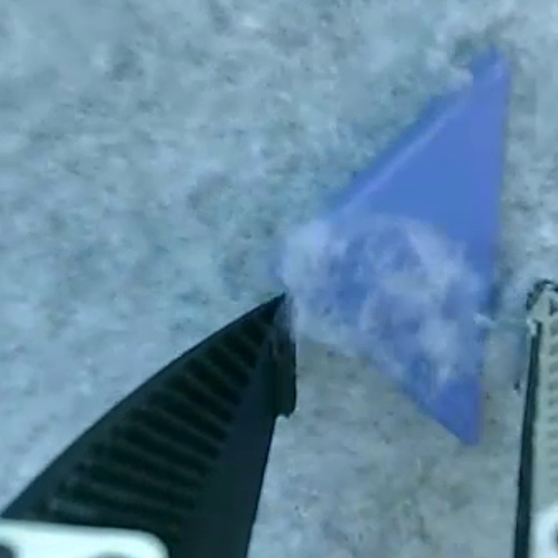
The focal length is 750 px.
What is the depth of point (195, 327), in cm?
12.9
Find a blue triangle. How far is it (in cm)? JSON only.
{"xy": [424, 205], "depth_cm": 11.2}
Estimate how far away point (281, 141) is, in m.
0.115
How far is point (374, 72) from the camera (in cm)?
11.0
